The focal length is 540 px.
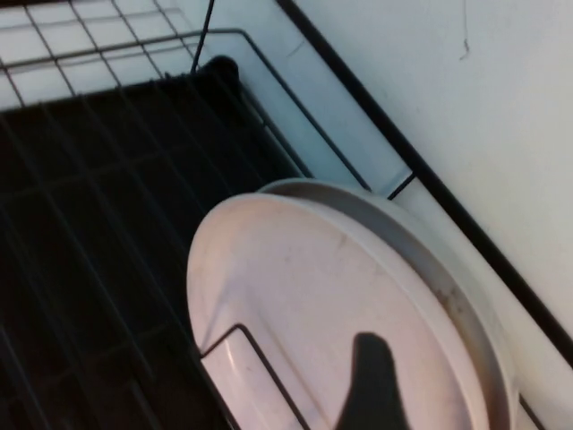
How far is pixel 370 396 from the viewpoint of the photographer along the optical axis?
86 mm

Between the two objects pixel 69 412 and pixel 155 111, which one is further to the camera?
pixel 155 111

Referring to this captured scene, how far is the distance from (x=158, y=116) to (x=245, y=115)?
7.2 centimetres

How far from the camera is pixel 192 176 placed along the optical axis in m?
0.405

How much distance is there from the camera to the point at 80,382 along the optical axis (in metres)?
0.302

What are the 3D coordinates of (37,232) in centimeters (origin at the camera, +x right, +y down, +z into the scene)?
(-15.0, 0.7, 33.9)

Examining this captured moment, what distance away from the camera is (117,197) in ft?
1.228

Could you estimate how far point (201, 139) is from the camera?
0.426 m

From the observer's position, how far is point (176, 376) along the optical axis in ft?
1.060

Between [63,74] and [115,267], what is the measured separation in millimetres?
167

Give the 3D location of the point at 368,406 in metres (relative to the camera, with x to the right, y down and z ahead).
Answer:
(0.014, 0.029, 0.084)

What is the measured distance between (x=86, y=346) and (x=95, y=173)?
0.409ft

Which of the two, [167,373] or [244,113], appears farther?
[244,113]

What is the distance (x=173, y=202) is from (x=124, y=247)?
5.1cm

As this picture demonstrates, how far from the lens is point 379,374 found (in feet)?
0.306

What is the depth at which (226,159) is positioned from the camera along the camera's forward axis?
0.422 metres

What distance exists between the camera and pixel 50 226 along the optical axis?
13.58 inches

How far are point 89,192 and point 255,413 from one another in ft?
0.597

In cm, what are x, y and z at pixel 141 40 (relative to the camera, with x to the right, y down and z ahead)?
(-11.7, -15.4, 46.3)

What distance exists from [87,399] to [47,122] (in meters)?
0.196
